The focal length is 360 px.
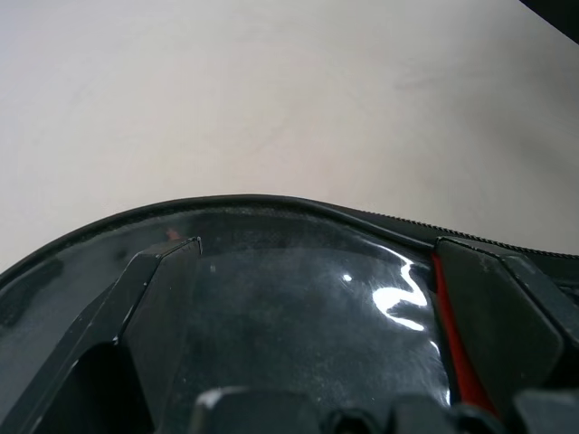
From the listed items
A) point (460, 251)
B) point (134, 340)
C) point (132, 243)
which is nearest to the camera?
point (134, 340)

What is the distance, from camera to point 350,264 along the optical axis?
11.3 centimetres

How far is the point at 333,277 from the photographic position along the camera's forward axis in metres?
0.112

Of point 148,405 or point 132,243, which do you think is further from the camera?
point 132,243

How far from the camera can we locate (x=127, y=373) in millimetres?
60

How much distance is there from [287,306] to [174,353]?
0.041m

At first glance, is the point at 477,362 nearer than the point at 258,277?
Yes

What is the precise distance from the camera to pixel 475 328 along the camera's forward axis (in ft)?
0.262

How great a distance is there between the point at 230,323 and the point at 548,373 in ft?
0.266

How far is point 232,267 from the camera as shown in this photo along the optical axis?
4.70 inches

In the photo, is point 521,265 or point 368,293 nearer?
point 521,265

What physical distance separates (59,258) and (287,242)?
8.6 cm

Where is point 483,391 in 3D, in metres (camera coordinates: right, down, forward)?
(0.043, 0.038, 0.077)

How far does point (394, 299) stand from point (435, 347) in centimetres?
1.7

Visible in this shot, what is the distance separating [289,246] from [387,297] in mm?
35

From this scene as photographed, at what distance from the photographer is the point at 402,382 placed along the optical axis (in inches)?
3.68

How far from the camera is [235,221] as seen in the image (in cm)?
12.6

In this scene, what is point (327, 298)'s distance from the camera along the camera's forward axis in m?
0.109

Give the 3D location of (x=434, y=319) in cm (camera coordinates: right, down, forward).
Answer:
(4.1, 2.9, 10.0)

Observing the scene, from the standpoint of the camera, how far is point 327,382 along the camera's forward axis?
97mm

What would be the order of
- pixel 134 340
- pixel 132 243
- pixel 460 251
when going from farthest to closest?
1. pixel 132 243
2. pixel 460 251
3. pixel 134 340

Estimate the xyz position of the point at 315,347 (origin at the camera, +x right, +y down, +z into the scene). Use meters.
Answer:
(0.008, 0.038, 0.103)

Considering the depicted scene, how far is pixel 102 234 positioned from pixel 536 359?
0.446 feet
